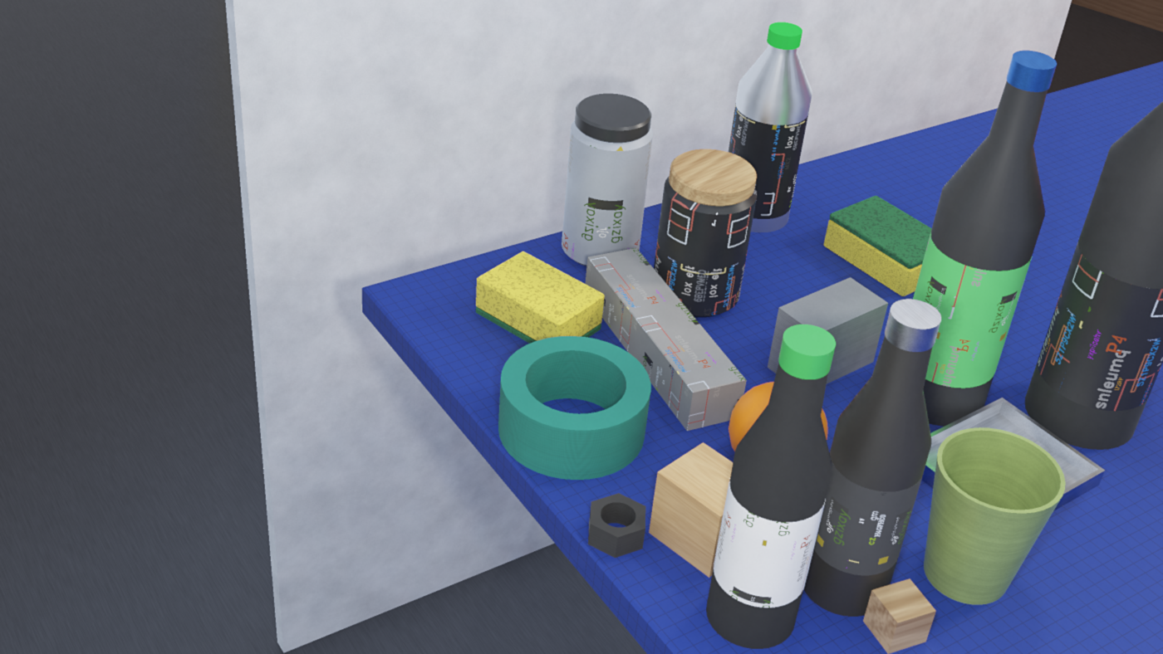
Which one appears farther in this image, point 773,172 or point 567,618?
point 567,618

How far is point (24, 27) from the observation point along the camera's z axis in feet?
10.321

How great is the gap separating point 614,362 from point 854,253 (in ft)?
1.068

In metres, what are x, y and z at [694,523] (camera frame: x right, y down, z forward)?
(0.077, 0.134, 0.952)

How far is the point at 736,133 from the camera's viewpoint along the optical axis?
128.9 centimetres

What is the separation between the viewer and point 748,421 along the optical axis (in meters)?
1.019

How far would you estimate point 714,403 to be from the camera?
42.55 inches

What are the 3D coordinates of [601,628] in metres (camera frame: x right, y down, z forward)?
(0.027, 0.400, 1.854)

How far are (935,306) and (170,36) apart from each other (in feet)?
8.206

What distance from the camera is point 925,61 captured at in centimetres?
184.6

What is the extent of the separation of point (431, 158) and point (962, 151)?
1.850 feet

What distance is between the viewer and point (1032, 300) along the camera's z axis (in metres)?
1.269

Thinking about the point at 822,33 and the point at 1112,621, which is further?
the point at 822,33

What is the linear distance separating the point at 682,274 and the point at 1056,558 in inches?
14.77

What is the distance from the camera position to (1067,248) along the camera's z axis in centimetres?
134.7

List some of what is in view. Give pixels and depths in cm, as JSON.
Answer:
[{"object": "bottle", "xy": [772, 124], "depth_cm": 126.0}, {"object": "cube", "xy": [899, 616], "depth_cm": 90.7}]

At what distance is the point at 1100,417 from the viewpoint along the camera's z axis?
3.565ft

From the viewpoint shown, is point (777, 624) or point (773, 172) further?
point (773, 172)
